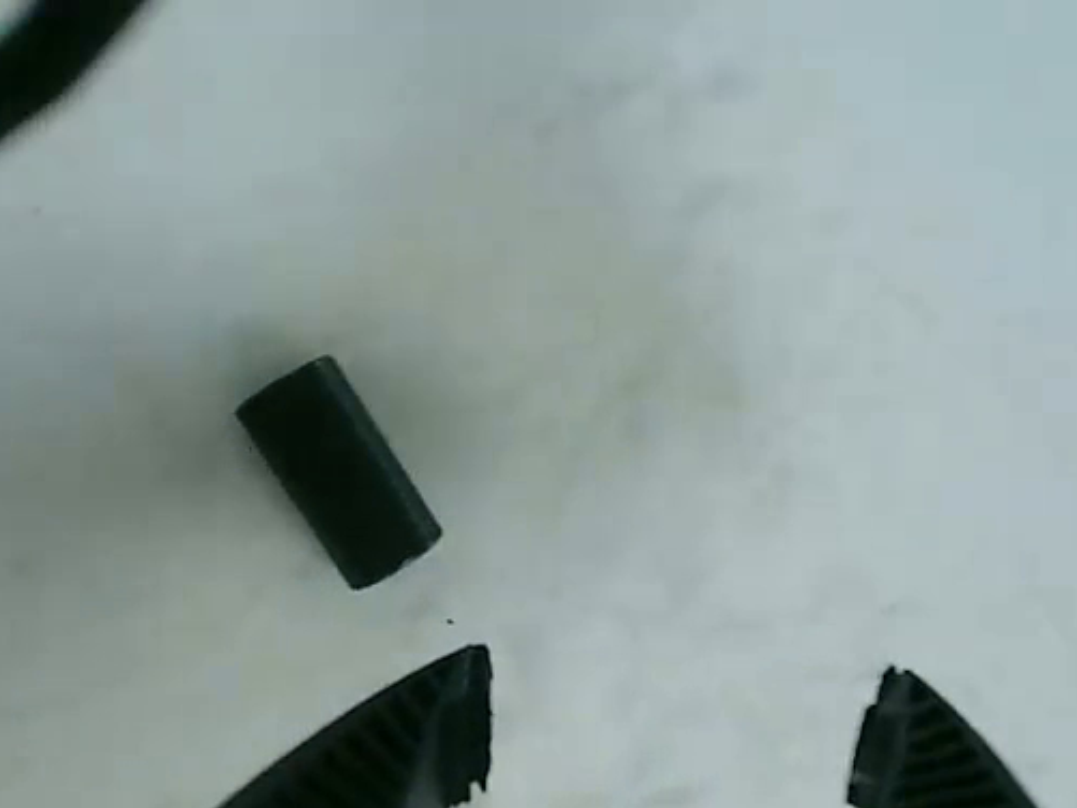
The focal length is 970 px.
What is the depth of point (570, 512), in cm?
17.8
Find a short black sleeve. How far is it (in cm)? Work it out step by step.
Position in the image: (338, 475)
Edges: (280, 379), (401, 567)
Size in pixels = √((401 - 280)² + (567 - 379)²) = 224 px
True size ≈ 3.5 cm
Depth = focal length × true size / size in pixels = 970 × 3.5 / 224 = 15.2 cm
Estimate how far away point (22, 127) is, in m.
0.147
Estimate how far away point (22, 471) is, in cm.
14.6
